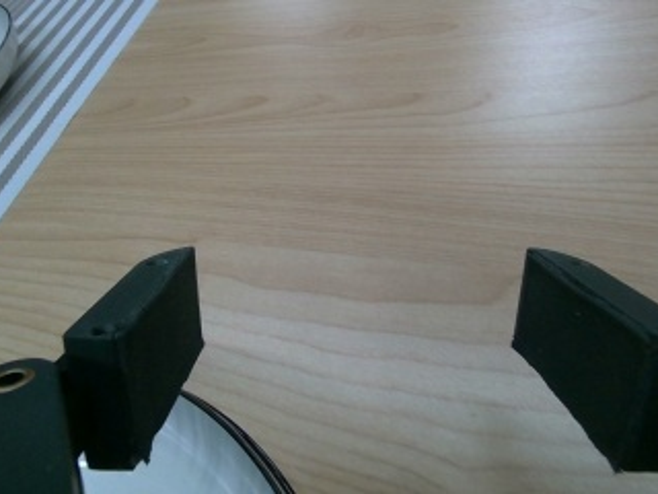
closer to viewer the spot at (323, 297) vs the spot at (81, 295)	The spot at (323, 297)
closer to viewer the spot at (15, 159) vs the spot at (638, 110)	The spot at (638, 110)
est. distance the spot at (323, 297) to the spot at (15, 159)	8.9 inches
the spot at (128, 264) to the spot at (81, 295) straight line	1.0 inches
the spot at (128, 264) depth from viewpoint	8.0 inches
measured distance the spot at (638, 110) to the spot at (319, 143)	5.4 inches
estimated depth of the spot at (319, 143)	8.6 inches
